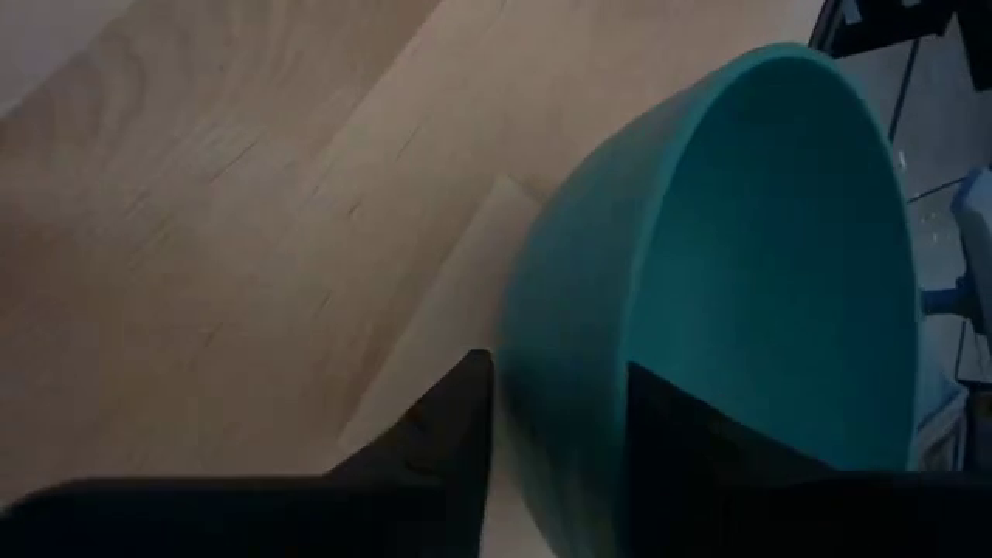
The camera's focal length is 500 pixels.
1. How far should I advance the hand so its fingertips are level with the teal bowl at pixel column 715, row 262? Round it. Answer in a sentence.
The along-axis distance from the fingertips to the teal bowl at pixel column 715, row 262 works out to 3 inches.
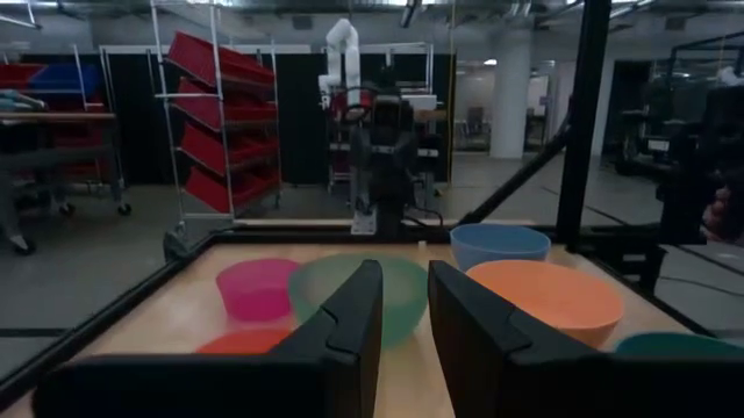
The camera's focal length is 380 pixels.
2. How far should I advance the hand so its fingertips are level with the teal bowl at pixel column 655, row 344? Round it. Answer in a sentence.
The along-axis distance from the fingertips to the teal bowl at pixel column 655, row 344 works out to 7 inches.
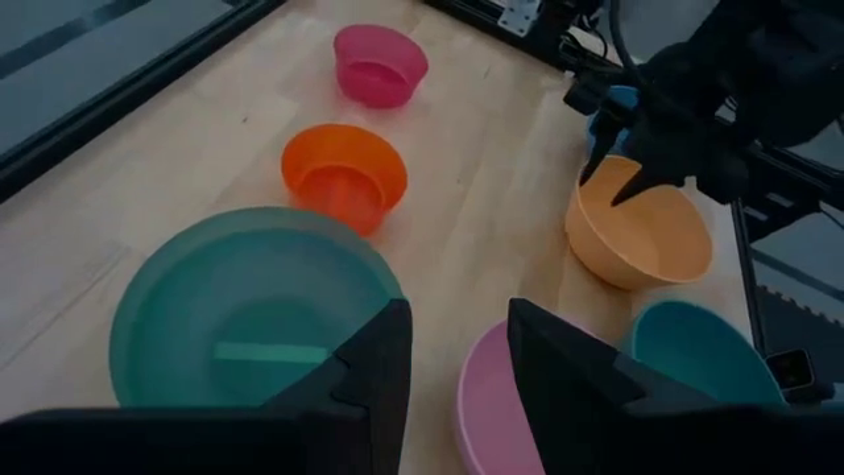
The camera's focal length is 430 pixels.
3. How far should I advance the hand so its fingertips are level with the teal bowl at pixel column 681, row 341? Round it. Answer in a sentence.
The along-axis distance from the fingertips to the teal bowl at pixel column 681, row 341 works out to 11 inches.
